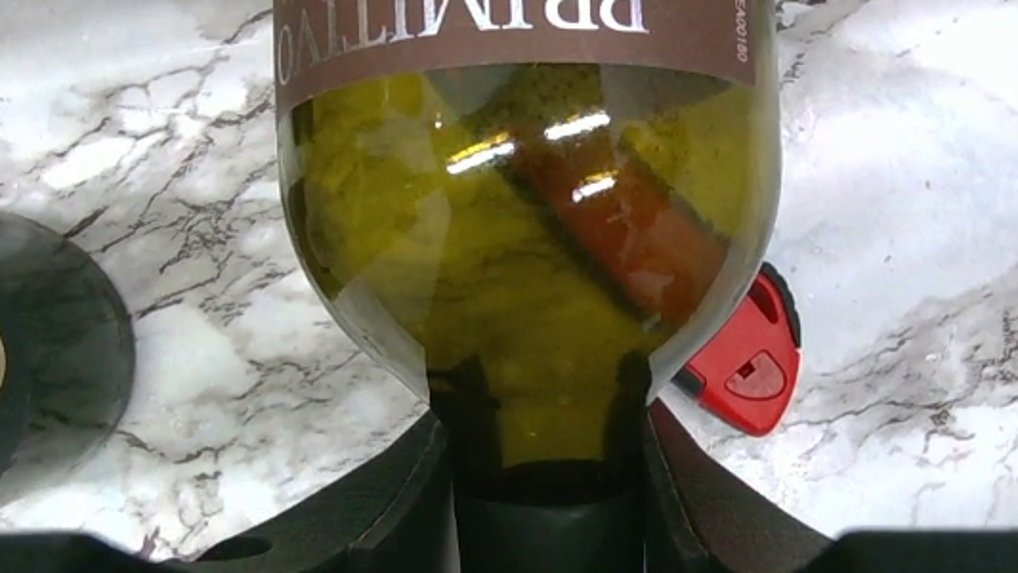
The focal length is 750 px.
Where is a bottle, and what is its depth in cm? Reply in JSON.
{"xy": [526, 69], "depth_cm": 7.9}
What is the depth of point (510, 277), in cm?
8.8
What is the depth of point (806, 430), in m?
0.215
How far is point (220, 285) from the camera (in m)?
0.200
